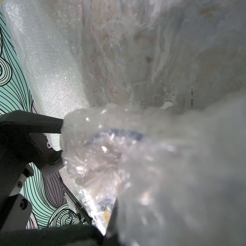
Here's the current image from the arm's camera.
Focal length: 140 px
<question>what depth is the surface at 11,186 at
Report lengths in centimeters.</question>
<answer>12.0</answer>
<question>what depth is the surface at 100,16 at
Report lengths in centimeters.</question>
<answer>12.0</answer>
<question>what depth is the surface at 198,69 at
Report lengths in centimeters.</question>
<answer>7.7</answer>
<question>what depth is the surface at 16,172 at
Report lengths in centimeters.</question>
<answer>12.7</answer>
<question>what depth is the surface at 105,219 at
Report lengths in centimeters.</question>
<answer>9.7</answer>
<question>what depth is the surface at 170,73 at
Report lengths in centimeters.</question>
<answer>8.9</answer>
